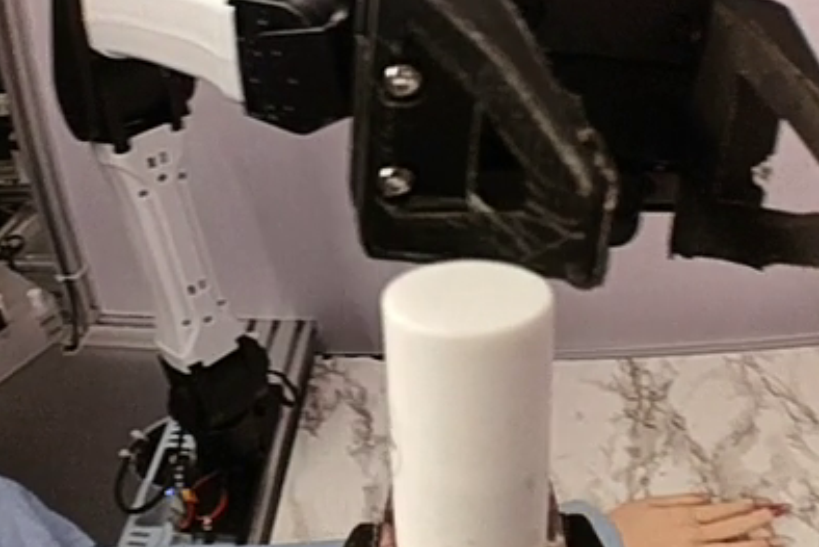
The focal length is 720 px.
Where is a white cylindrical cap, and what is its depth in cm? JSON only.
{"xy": [466, 321], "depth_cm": 5.9}
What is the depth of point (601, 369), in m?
0.75
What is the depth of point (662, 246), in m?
0.77
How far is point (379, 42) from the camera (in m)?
0.16
